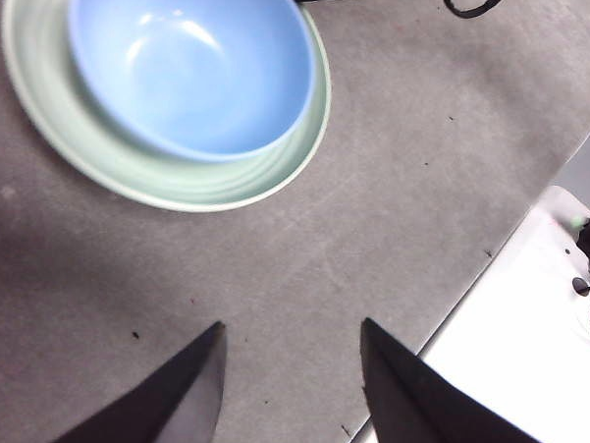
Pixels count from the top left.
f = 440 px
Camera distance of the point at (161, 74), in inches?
about 13.2 inches
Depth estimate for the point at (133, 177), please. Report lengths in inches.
about 12.0 inches
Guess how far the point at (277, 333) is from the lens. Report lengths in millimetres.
about 327 millimetres
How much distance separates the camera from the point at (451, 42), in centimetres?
about 55.9 centimetres
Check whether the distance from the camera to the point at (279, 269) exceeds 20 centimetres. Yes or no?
yes
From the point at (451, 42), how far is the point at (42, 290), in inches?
about 20.5 inches
